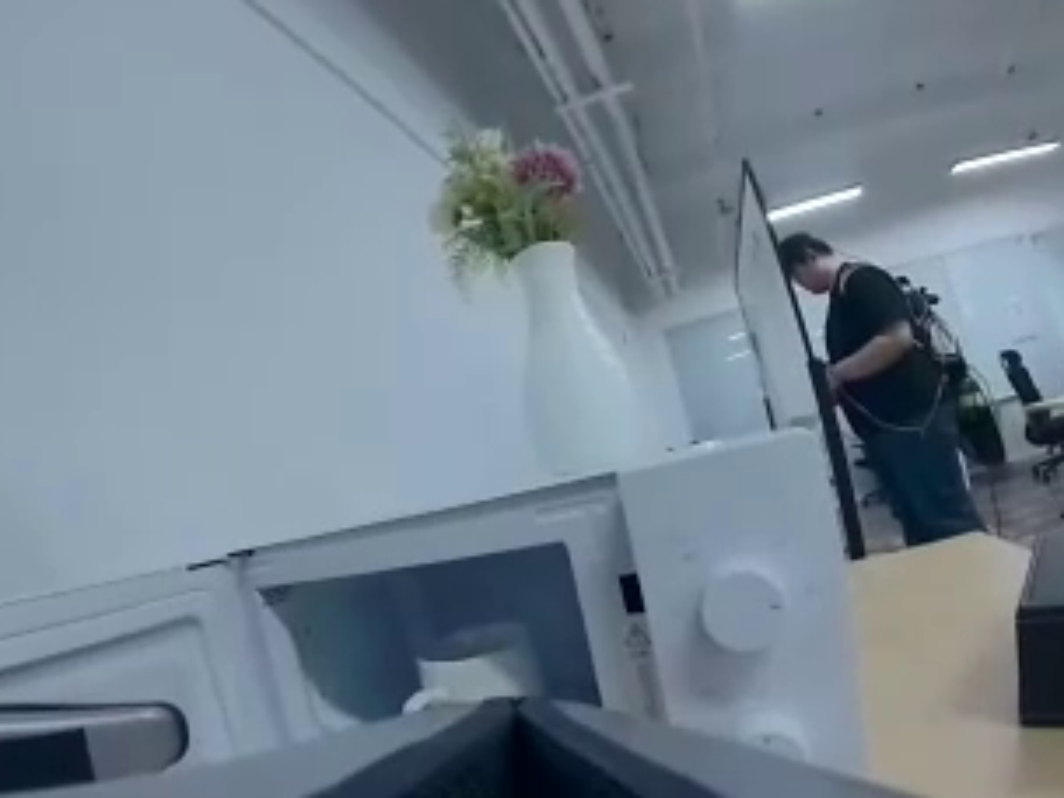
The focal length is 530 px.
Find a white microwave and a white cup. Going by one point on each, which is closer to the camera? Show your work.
White microwave: at (684, 589), depth ≈ 24.2 cm
White cup: at (481, 666), depth ≈ 37.6 cm
Comparison: 24.2 < 37.6
Closer to the camera: white microwave
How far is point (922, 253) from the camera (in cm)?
454.9
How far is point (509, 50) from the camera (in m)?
2.777
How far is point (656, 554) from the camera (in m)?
0.248
